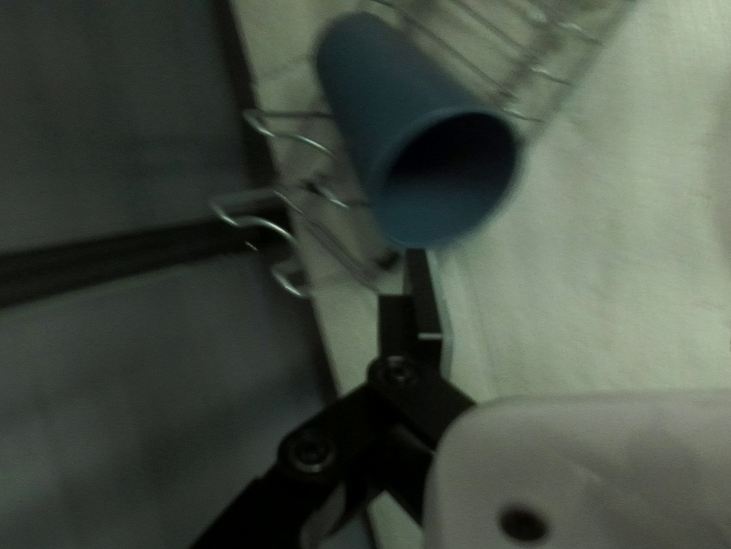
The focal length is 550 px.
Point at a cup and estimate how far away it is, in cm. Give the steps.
Position in the image: (366, 107)
Endpoints: (347, 150), (475, 95)
Apparent size = √((475 − 347)² + (150 − 95)²) = 139 px
Real size ≈ 7.4 cm
Distance = focal length × real size / apparent size = 550 × 7.4 / 139 = 29.3 cm
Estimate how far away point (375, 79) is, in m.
0.301
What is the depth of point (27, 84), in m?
0.420
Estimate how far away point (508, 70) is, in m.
0.360
